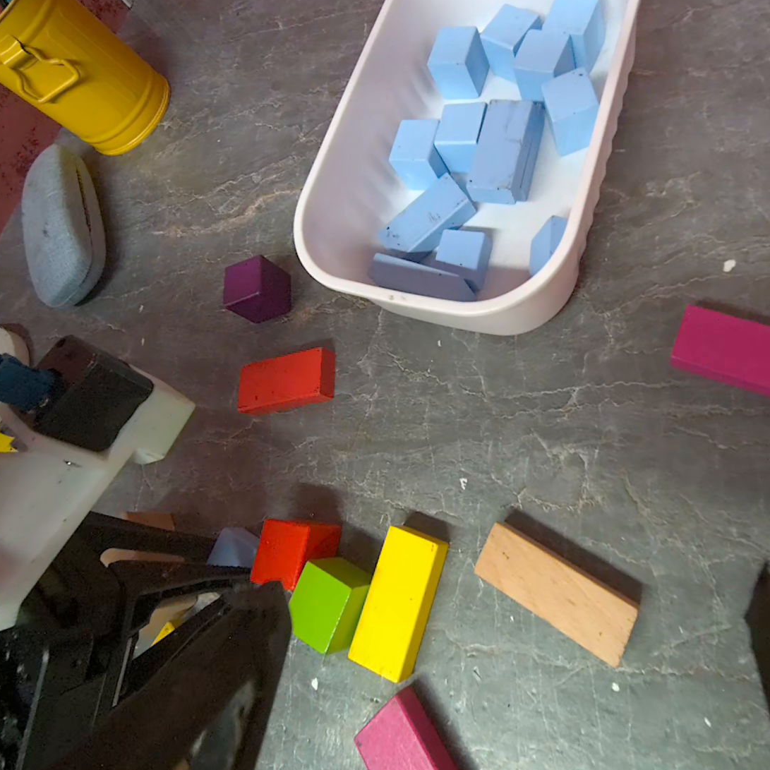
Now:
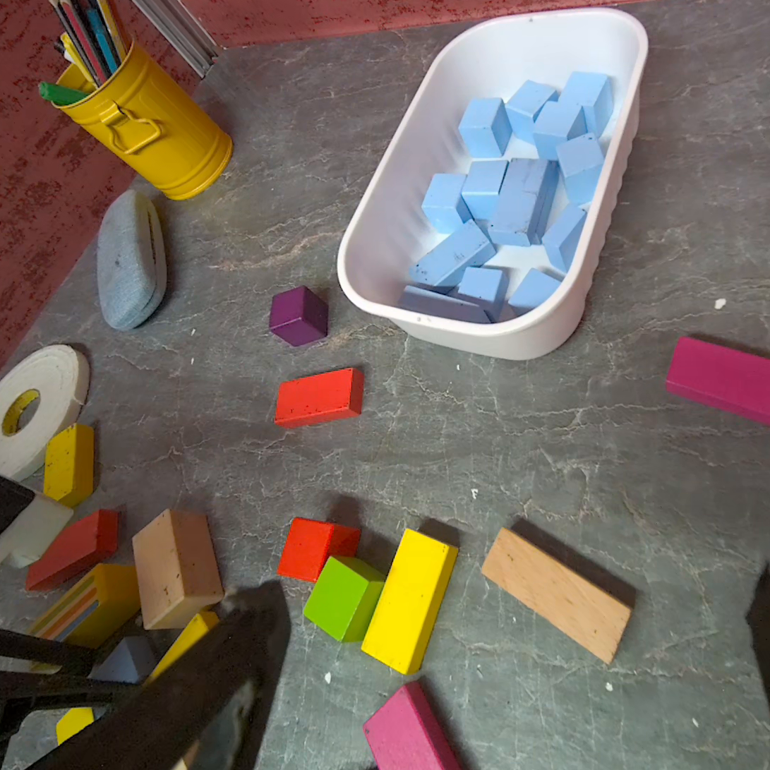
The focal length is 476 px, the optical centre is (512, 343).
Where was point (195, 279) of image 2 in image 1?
[139, 248]
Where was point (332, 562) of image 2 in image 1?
[310, 567]
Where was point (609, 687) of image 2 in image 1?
[615, 687]
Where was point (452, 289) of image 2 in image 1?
[428, 255]
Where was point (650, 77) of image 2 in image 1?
out of view
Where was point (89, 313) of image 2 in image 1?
[22, 289]
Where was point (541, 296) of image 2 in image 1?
[530, 266]
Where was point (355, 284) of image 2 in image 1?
[315, 256]
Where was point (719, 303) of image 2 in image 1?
[728, 265]
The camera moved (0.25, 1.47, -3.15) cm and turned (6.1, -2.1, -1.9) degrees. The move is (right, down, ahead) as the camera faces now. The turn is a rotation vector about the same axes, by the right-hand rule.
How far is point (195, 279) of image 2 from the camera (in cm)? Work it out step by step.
Same point in image 1: (139, 248)
Lens distortion: small
Without the rotation = (139, 248) rotated by (-6.1, 2.1, 1.9) degrees = (174, 290)
Shift in x = 174 - 195 = -21 px
Pixels from centre = 174 - 512 = -338 px
Depth = (focal length * move right - pixels from centre * move ahead) / shift = (476 * 0.25 - (-338) * (-3.15)) / (-21) = (119 - 1064.7) / (-21) = -945.7 / (-21) = 45.0 cm
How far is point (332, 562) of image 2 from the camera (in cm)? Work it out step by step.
Same point in image 1: (310, 567)
Lens distortion: small, but non-square pixels can throw off triangulation
Estimated depth ~ 26.0 cm
